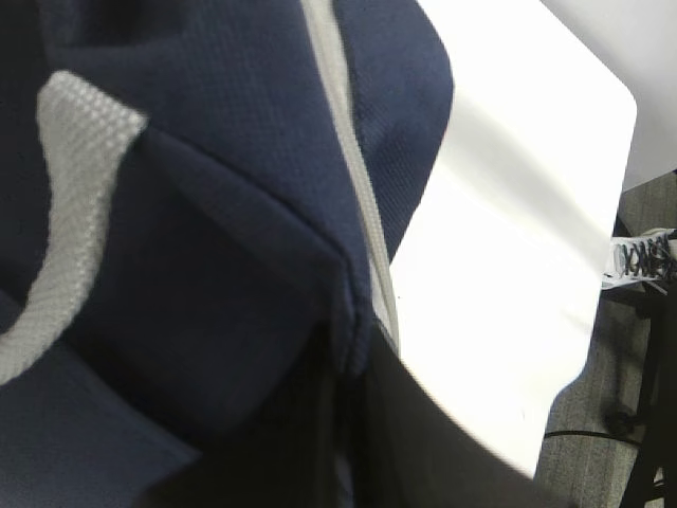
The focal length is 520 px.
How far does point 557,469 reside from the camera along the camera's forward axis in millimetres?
1331

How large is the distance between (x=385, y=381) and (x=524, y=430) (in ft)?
1.035

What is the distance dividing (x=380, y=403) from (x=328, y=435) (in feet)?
0.040

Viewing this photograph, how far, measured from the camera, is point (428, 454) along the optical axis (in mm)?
68

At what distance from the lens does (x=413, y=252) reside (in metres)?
0.368

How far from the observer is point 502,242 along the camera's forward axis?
1.357ft

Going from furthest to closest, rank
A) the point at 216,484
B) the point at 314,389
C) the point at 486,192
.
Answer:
the point at 486,192
the point at 314,389
the point at 216,484

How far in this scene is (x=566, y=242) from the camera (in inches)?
17.51

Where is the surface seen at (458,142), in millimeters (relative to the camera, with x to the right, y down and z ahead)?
(99, -78, 429)

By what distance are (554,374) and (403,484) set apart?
0.368m

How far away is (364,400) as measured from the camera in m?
0.087

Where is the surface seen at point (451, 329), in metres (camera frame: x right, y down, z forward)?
(0.078, 0.065, 0.363)

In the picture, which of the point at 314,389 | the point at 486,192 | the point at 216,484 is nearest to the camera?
the point at 216,484

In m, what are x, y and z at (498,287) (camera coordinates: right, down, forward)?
(0.121, 0.038, 0.395)

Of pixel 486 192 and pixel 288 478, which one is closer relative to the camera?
pixel 288 478

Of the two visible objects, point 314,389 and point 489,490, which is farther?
point 314,389

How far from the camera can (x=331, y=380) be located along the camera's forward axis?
91 mm

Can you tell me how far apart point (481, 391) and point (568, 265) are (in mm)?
146

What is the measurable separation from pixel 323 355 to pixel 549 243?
0.382 meters

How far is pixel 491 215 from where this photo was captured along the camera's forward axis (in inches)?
16.48

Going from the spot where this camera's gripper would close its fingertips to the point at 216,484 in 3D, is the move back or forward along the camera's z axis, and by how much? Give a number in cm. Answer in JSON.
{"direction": "back", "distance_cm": 6.2}

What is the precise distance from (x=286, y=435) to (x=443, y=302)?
30.7 cm

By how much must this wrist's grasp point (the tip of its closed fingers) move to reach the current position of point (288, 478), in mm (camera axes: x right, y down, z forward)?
(-8, -4, -60)

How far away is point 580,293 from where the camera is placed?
1.402 ft

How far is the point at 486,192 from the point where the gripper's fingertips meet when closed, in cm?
33.4
